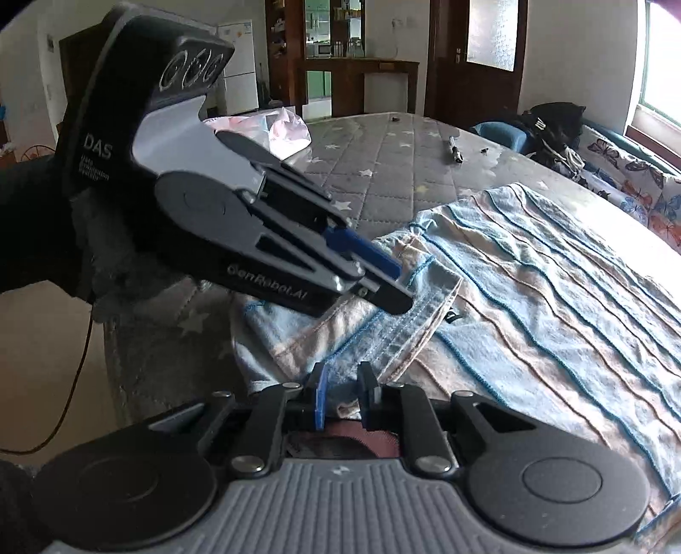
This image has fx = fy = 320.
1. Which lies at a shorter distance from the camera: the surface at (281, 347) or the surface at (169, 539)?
The surface at (169, 539) is closer.
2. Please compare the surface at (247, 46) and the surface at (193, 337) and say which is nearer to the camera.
The surface at (193, 337) is closer.
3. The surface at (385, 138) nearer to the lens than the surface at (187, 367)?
no
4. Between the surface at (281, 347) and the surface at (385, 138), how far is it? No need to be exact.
~18 inches
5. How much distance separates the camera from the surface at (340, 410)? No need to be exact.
Somewhere near 6 inches.
